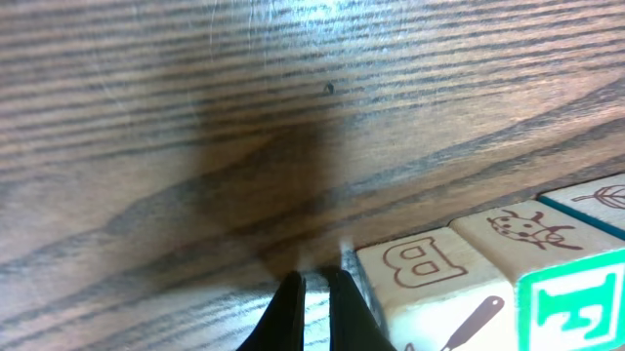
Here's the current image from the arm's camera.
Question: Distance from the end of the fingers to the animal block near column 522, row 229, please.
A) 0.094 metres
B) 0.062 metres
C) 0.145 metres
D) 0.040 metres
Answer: B

